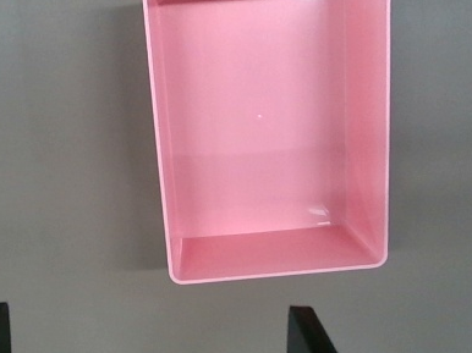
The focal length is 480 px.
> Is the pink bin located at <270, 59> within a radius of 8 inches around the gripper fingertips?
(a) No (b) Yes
(a) No
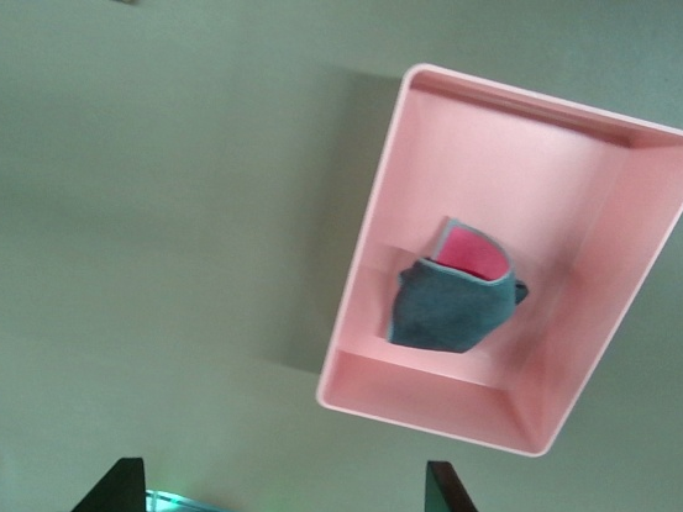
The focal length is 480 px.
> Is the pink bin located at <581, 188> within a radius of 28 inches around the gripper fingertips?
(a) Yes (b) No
(a) Yes
